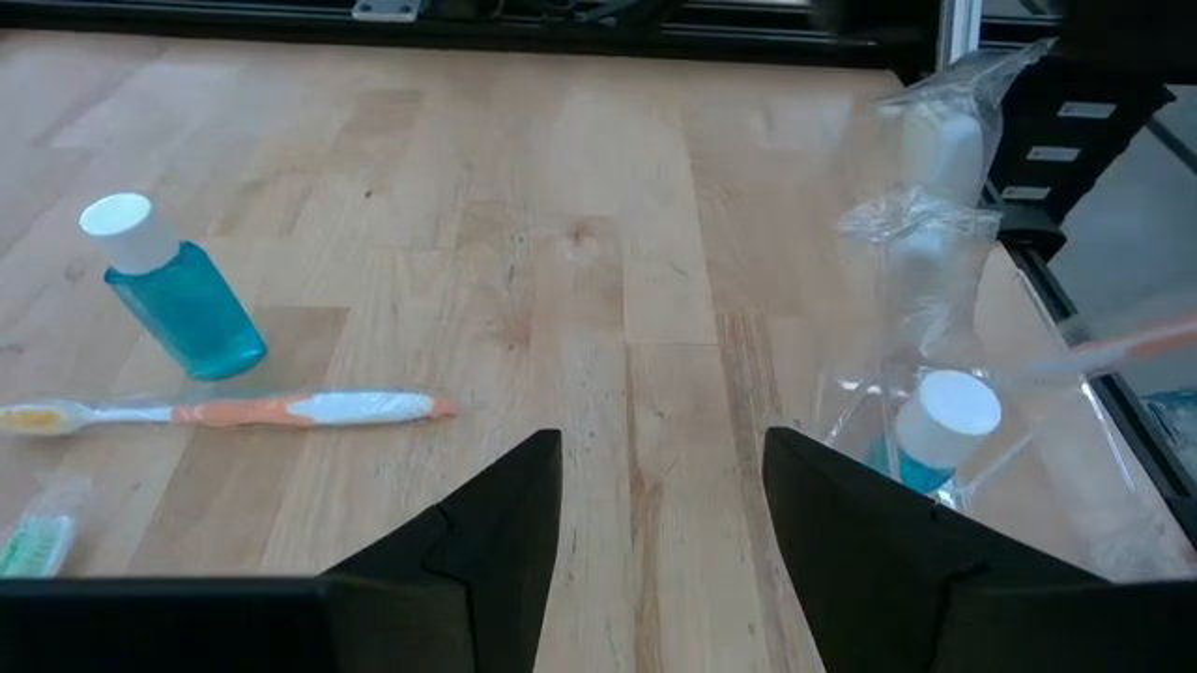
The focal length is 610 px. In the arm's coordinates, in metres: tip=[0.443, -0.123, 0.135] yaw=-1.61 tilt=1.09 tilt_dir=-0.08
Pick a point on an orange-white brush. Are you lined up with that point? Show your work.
Orange-white brush: pixel (245, 410)
Spot straight below the gripper: (605, 663)
Offset right in the image ≈ -0.158 m
Offset up in the image ≈ 0.096 m
Image right, in the arm's axes = (cos(yaw), sin(yaw)) = (cos(-1.61), sin(-1.61)) = (-0.039, -0.999)
Image up, in the arm's axes = (-sin(yaw), cos(yaw)) = (0.999, -0.039)
Move = offset right × image right + offset up × image up = -0.158 × (-0.039, -0.999) + 0.096 × (0.999, -0.039) = (0.102, 0.154) m
Target = tip + move = (0.443, -0.123) + (0.102, 0.154) = (0.545, 0.031) m
Length of the move = √(0.102² + 0.154²) = 0.185 m
Lined up (within 0.02 m)? 0.185 ≥ 0.02, so no
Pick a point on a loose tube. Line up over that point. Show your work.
Loose tube: pixel (169, 296)
Spot straight below the gripper: (605, 663)
Offset right in the image ≈ -0.176 m
Offset up in the image ≈ 0.112 m
Image right, in the arm's axes = (cos(yaw), sin(yaw)) = (cos(-1.61), sin(-1.61)) = (-0.039, -0.999)
Image up, in the arm's axes = (-sin(yaw), cos(yaw)) = (0.999, -0.039)
Move = offset right × image right + offset up × image up = -0.176 × (-0.039, -0.999) + 0.112 × (0.999, -0.039) = (0.119, 0.171) m
Target = tip + move = (0.443, -0.123) + (0.119, 0.171) = (0.562, 0.048) m
Length of the move = √(0.119² + 0.171²) = 0.208 m
Lined up before moving (within 0.02 m)? 0.208 ≥ 0.02, so no
